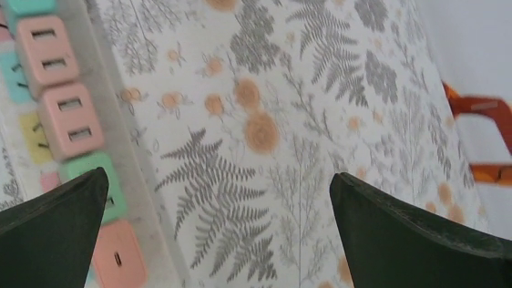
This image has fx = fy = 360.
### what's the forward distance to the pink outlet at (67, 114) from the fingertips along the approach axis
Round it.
The pink outlet at (67, 114): 6 cm.

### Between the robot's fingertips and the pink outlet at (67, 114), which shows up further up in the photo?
The pink outlet at (67, 114) is further up in the photo.

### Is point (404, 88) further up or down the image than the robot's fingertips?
In the image, point (404, 88) appears further up.

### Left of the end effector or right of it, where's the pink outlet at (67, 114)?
Left, I think.

